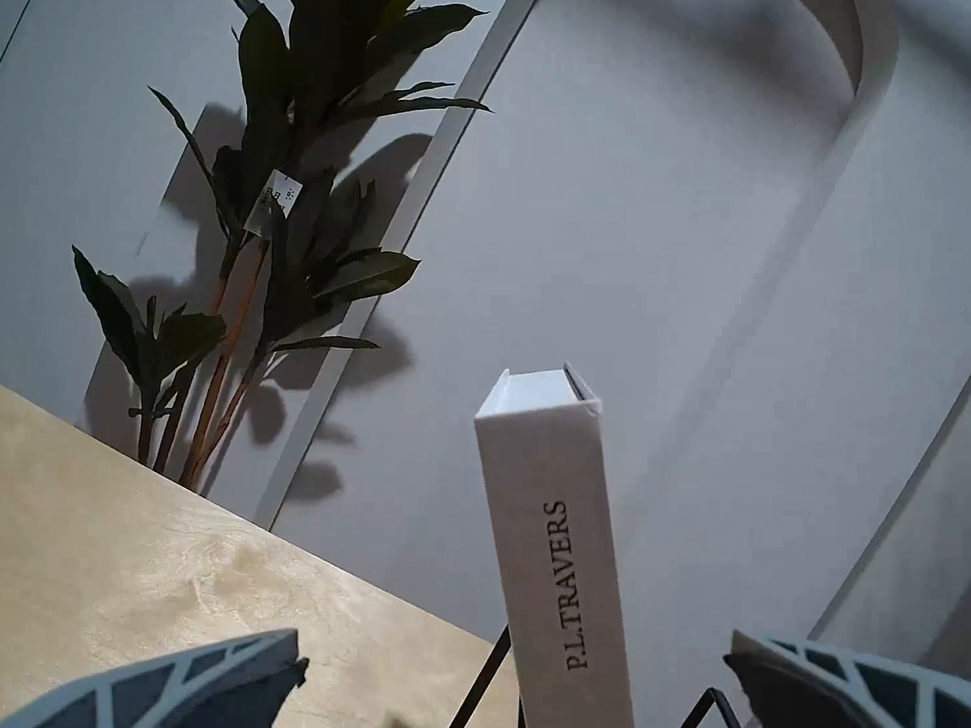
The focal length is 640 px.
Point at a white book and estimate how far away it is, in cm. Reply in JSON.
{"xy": [538, 419], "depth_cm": 15.3}
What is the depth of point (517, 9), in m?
1.336
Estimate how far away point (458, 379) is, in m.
1.593
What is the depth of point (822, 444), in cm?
141.3
